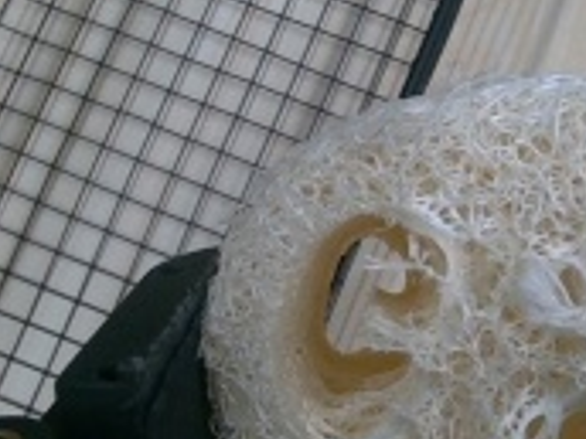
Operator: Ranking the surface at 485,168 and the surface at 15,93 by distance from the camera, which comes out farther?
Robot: The surface at 15,93
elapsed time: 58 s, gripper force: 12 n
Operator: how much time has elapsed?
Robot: 58 seconds have elapsed.
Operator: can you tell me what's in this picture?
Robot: a pale loofah fills the lower right, with a dark gripper part beside it and a black wire grid over a light surface behind.
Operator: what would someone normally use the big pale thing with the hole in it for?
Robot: scrubbing skin or washing up
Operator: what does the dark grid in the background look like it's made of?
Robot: it looks like it's made of thin metal wire.
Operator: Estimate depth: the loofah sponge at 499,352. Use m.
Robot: Around 0.063 metres
